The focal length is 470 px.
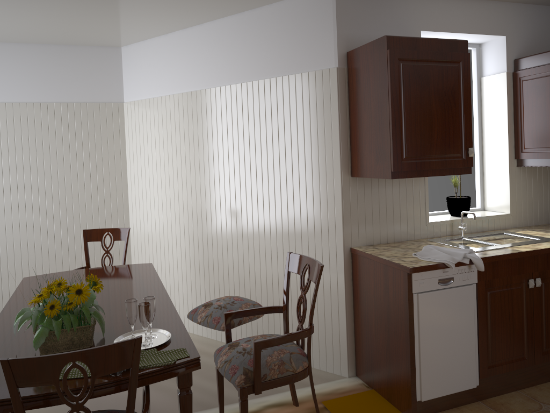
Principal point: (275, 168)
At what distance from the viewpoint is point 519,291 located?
8.90 feet

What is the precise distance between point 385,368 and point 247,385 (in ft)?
3.70

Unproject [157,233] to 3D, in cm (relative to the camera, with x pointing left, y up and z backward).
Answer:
(101, -56, -408)

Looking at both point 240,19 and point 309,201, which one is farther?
point 240,19

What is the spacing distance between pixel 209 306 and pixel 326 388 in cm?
91

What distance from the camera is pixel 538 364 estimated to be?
2.79 metres

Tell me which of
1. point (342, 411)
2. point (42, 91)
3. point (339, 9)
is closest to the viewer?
point (342, 411)

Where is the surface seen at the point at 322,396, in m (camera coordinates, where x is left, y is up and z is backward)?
(-0.28, -1.33, -2.78)

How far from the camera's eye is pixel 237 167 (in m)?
3.48

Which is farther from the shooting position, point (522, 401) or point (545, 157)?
point (545, 157)

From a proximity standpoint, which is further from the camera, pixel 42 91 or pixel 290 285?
pixel 42 91

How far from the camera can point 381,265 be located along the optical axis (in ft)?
8.77

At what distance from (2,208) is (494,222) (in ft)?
12.8

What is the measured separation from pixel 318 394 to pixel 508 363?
1094 mm

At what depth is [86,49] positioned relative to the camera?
4.18 m

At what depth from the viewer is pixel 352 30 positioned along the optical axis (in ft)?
9.79

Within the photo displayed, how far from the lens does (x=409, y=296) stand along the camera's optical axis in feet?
8.06

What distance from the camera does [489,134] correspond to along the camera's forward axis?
3586mm

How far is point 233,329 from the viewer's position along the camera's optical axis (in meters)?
3.58

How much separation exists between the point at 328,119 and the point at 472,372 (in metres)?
1.65

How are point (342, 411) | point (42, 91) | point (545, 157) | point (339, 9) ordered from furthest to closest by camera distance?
1. point (42, 91)
2. point (545, 157)
3. point (339, 9)
4. point (342, 411)

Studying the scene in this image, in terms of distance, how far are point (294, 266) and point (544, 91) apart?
2.19 metres

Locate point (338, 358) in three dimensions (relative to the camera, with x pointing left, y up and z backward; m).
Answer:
(-0.41, -1.21, -3.03)
